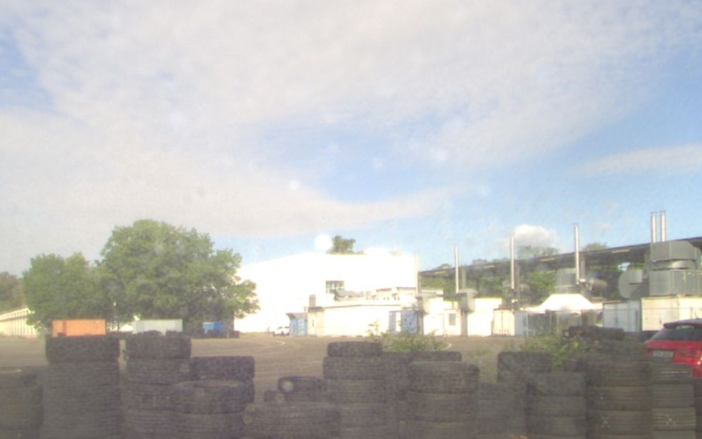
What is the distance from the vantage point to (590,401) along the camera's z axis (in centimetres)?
870

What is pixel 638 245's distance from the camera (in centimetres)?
6084

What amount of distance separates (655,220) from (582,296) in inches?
315

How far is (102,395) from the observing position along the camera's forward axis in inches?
250

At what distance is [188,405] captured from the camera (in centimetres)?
537

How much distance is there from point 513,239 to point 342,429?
68.6m

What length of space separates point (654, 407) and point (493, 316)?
5449 centimetres

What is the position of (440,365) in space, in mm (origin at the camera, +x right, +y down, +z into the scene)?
(879, 1403, 7567)

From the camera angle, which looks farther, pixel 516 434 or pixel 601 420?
pixel 516 434

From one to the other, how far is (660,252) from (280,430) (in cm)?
5538

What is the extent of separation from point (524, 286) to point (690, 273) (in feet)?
62.6

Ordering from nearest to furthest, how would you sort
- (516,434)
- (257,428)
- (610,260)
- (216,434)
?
1. (257,428)
2. (216,434)
3. (516,434)
4. (610,260)

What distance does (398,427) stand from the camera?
816 centimetres

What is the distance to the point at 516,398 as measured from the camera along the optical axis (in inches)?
359

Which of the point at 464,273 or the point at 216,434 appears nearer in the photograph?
the point at 216,434

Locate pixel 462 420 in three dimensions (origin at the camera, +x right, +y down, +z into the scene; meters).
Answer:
(1.02, 1.79, 6.97)

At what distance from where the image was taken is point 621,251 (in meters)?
62.3

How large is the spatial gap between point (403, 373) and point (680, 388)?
313 cm

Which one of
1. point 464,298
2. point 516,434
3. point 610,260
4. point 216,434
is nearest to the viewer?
point 216,434

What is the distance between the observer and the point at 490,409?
8718mm

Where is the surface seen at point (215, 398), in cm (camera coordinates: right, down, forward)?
(-100, 127, 539)

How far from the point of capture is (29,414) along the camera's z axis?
20.1 ft

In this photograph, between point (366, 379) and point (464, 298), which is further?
point (464, 298)
